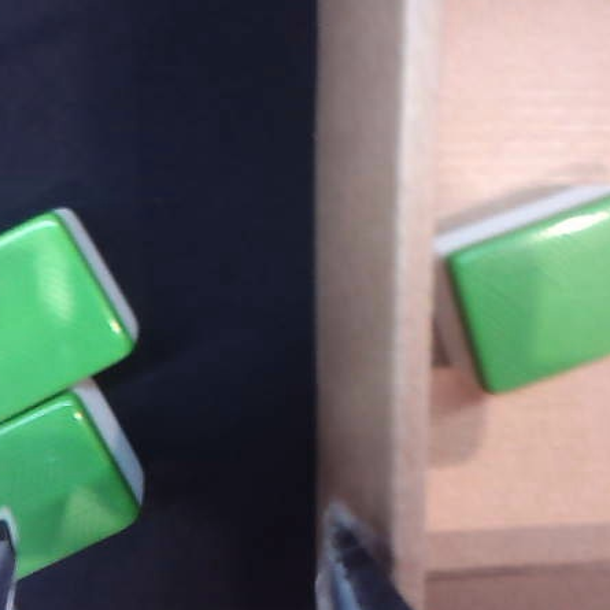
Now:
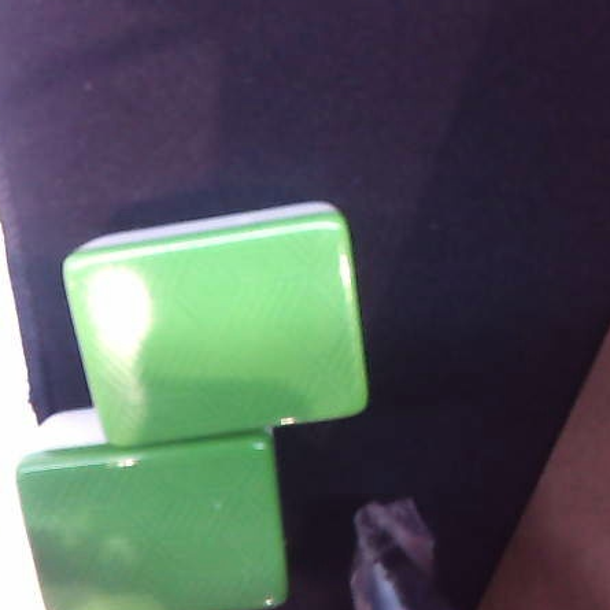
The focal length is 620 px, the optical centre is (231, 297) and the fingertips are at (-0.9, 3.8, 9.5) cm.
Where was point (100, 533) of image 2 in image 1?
out of view
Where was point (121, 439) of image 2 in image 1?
out of view
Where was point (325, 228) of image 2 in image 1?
[43, 226]
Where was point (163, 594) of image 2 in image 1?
[39, 546]
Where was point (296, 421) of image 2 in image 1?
[86, 375]
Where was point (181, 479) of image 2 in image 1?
[14, 448]
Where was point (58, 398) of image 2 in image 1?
out of view
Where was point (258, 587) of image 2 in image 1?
[110, 514]
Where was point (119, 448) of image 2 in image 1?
out of view
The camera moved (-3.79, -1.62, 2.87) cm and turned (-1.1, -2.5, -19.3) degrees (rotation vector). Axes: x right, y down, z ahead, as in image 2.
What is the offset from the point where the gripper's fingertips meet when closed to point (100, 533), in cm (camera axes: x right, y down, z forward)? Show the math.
In image 1: out of view, so can't triangulate
Estimated depth ≈ 10.3 cm
Right of the camera = (x − centre x) × depth / focal length = (100 − 231) × 10.3 / 620 = -2.2 cm
Down from the camera = (y − centre y) × depth / focal length = (533 − 297) × 10.3 / 620 = 3.9 cm
From the fingertips = (right, down, depth) − fingertips = (-2.2, 3.9, 10.3) − (-0.9, 3.8, 9.5) = (-1.3, 0.1, 0.8) cm
Would closing now pinch that exact spot? maybe
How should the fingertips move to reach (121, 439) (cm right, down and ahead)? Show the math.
In image 1: out of view, so can't triangulate
Estimated depth ≈ 10.0 cm
Right of the camera = (x − centre x) × depth / focal length = (121 − 231) × 10.0 / 620 = -1.8 cm
Down from the camera = (y − centre y) × depth / focal length = (439 − 297) × 10.0 / 620 = 2.3 cm
From the fingertips = (right, down, depth) − fingertips = (-1.8, 2.3, 10.0) − (-0.9, 3.8, 9.5) = (-0.9, -1.5, 0.5) cm
Would closing now pinch that exact spot? maybe
